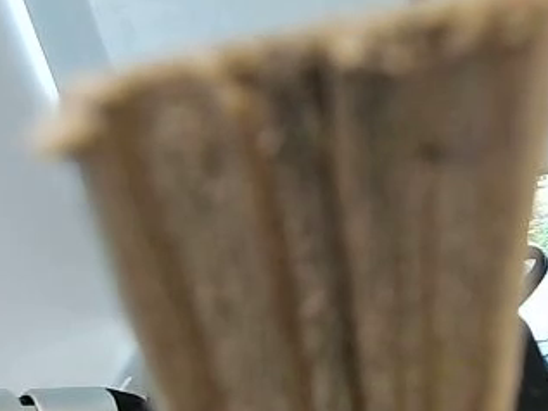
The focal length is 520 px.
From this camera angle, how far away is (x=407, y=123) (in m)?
0.050

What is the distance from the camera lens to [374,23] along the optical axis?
1.96 inches

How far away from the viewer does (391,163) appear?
51 millimetres

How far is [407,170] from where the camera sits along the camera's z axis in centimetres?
5.0

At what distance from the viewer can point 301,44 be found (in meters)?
0.051

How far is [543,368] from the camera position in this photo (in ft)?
0.207

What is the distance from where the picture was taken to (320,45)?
5.1cm
